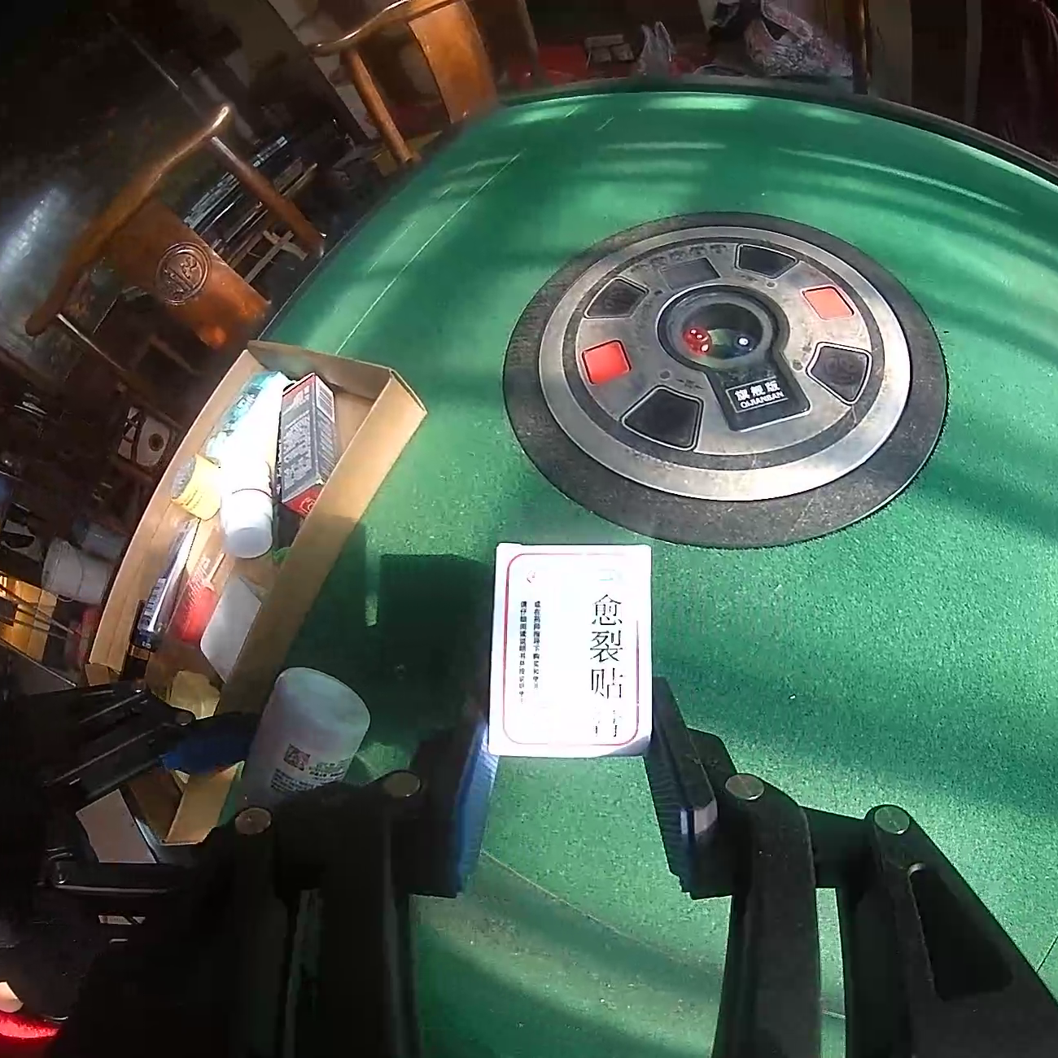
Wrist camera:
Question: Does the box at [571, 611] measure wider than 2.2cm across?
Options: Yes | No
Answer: Yes

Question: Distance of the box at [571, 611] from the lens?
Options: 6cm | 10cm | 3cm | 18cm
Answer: 10cm

